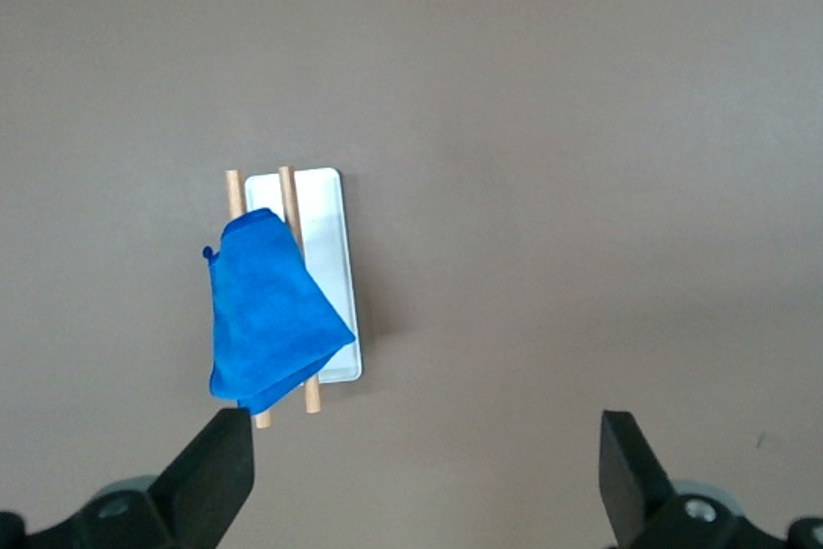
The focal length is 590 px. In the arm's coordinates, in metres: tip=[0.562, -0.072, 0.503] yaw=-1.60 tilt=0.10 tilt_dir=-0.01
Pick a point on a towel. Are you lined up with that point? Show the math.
Towel: pixel (278, 331)
Going straight down, the gripper lands at: (457, 283)
Offset right in the image: about -0.160 m
Offset up in the image: about -0.029 m
Image right, in the arm's axes = (cos(yaw), sin(yaw)) = (cos(-1.60), sin(-1.60)) = (-0.029, -1.000)
Image up, in the arm's axes = (-sin(yaw), cos(yaw)) = (1.000, -0.029)
Move = offset right * image right + offset up * image up = -0.160 * (-0.029, -1.000) + (-0.029) * (1.000, -0.029) = (-0.024, 0.161) m
Target = tip + move = (0.562, -0.072) + (-0.024, 0.161) = (0.538, 0.089) m
Length of the move = sqrt((-0.024)^2 + 0.161^2) = 0.163 m
Lined up (within 0.02 m)? 0.163 >= 0.02, so no
